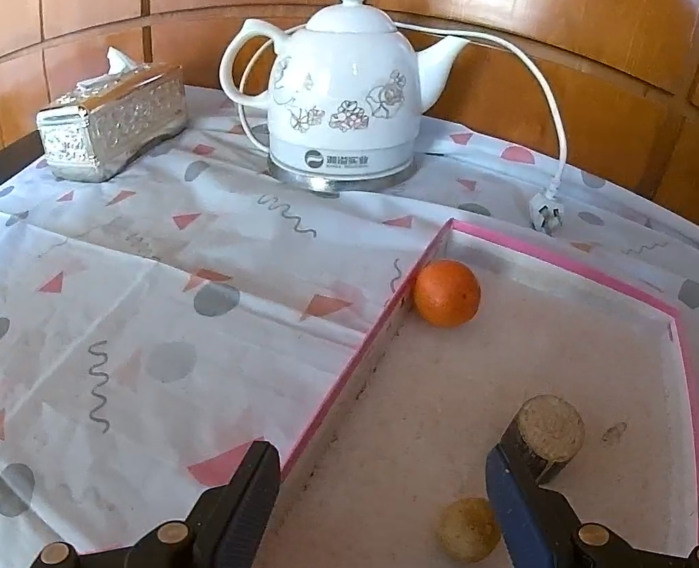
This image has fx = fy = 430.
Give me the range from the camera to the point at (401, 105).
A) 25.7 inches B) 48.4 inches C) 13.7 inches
C) 13.7 inches
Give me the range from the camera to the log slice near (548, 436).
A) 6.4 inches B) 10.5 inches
A) 6.4 inches
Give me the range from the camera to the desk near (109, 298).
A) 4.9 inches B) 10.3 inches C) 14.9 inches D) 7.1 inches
B) 10.3 inches
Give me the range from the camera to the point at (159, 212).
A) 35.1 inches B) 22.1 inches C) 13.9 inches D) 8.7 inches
C) 13.9 inches
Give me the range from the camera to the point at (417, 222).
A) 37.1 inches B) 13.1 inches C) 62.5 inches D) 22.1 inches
B) 13.1 inches
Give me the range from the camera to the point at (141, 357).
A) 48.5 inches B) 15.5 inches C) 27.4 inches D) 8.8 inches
D) 8.8 inches
